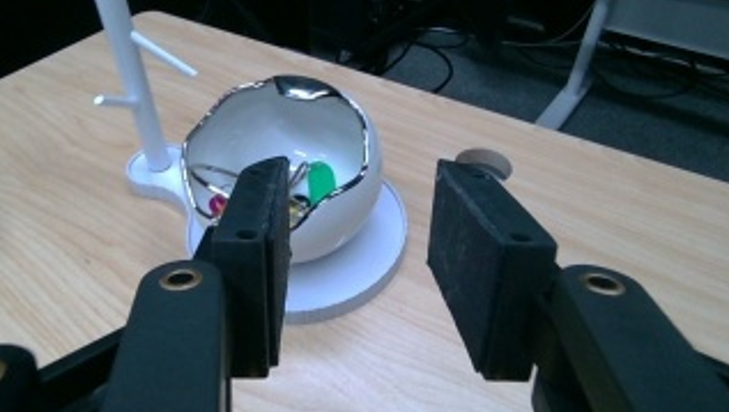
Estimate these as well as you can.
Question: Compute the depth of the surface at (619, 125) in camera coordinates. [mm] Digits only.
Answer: 1580

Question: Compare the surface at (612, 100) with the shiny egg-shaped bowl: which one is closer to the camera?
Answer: shiny egg-shaped bowl

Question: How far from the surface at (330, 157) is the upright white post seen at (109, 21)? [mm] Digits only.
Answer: 187

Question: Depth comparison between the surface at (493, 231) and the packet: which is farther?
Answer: no packet in view

